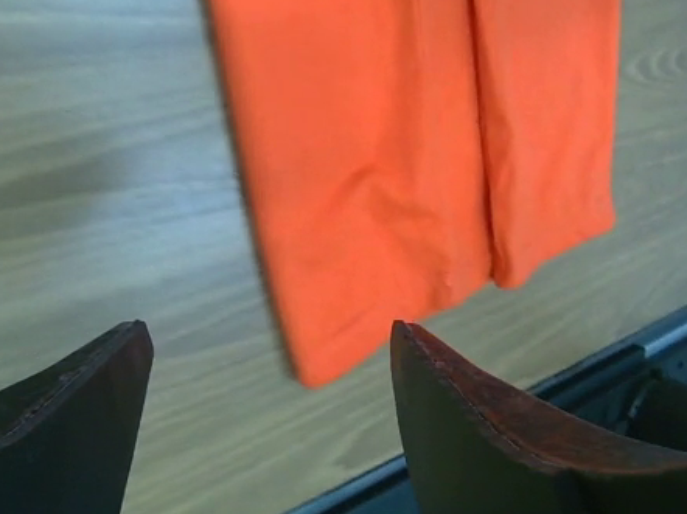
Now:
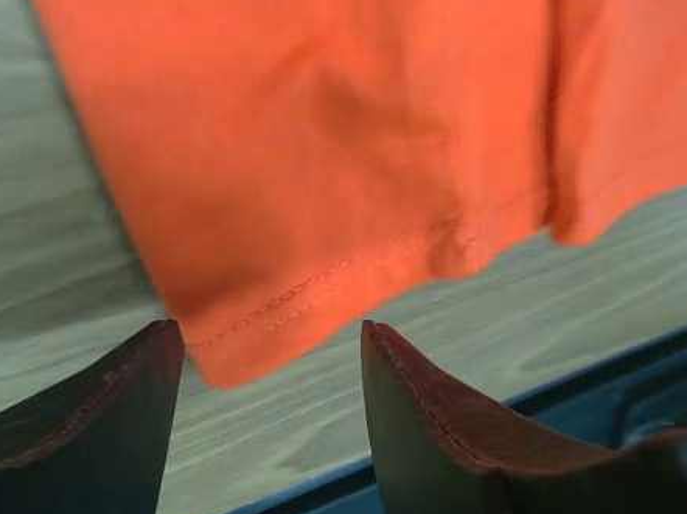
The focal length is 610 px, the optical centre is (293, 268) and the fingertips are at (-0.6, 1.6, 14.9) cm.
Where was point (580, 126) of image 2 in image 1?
[506, 213]
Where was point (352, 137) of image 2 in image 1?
[387, 223]
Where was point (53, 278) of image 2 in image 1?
[222, 310]
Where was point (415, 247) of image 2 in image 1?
[422, 290]
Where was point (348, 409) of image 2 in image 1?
[381, 415]
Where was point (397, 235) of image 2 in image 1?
[412, 283]
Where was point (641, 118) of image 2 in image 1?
[536, 210]
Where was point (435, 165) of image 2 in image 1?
[431, 237]
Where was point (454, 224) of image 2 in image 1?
[443, 273]
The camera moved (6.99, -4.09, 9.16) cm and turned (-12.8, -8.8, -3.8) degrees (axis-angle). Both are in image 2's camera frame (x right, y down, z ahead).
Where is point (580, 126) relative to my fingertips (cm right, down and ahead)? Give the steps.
In image 1: (506, 213)
Lens distortion: small
Without the rotation = (506, 213) rotated by (12.8, 8.8, 3.8) degrees = (640, 81)
Shift in x = 640 - 580 = 60 px
Pixels from centre = 640 - 293 = 347 px
Depth = (focal length · move right - pixels from centre · move ahead) / shift = (610 · 6.99 - 347 · 9.16) / 60 = (4263.9 - 3178.52) / 60 = 1085.38 / 60 = 18.1 cm
Right of the camera = (x - centre x) · depth / focal length = (580 - 293) · 18.1 / 610 = 8.5 cm
Down from the camera = (y - centre y) · depth / focal length = (126 - 268) · 18.1 / 610 = -4.2 cm
From the fingertips = (right, down, depth) - fingertips = (8.5, -4.2, 18.1) - (-0.6, 1.6, 14.9) = (9.1, -5.8, 3.2) cm
Would the fingertips close on that exact spot? no
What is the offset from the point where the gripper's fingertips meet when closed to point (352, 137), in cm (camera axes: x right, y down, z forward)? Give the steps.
In image 1: (387, 223)
Lens distortion: small
Without the rotation = (387, 223) rotated by (12.8, 8.8, 3.8) degrees = (500, 87)
Shift in x = 500 - 352 = 148 px
Pixels from centre = 500 - 293 = 207 px
Depth = (focal length · move right - pixels from centre · move ahead) / shift = (610 · 6.99 - 207 · 9.16) / 148 = (4263.9 - 1896.12) / 148 = 2367.78 / 148 = 16.0 cm
Right of the camera = (x - centre x) · depth / focal length = (352 - 293) · 16.0 / 610 = 1.5 cm
Down from the camera = (y - centre y) · depth / focal length = (137 - 268) · 16.0 / 610 = -3.4 cm
From the fingertips = (right, down, depth) - fingertips = (1.5, -3.4, 16.0) - (-0.6, 1.6, 14.9) = (2.1, -5.0, 1.1) cm
Would the fingertips close on that exact spot? no
